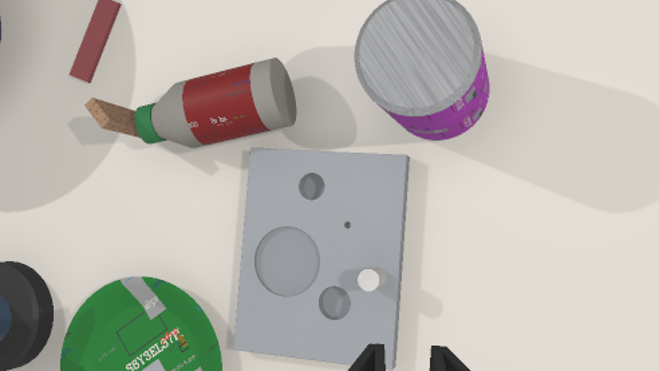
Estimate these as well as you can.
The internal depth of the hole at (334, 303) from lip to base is 11mm.
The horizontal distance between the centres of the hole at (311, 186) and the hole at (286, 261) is 58mm.
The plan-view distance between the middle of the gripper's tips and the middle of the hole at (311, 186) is 138mm.
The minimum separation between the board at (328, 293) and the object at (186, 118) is 9mm.
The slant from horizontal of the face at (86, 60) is 1 degree.
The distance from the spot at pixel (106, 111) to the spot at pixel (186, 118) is 60mm.
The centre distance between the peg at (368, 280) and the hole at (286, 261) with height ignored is 68mm.
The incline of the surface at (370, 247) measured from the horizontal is 0 degrees.
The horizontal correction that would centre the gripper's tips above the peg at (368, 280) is 75mm.
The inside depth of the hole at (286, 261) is 4mm.
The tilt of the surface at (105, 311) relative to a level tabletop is 26 degrees.
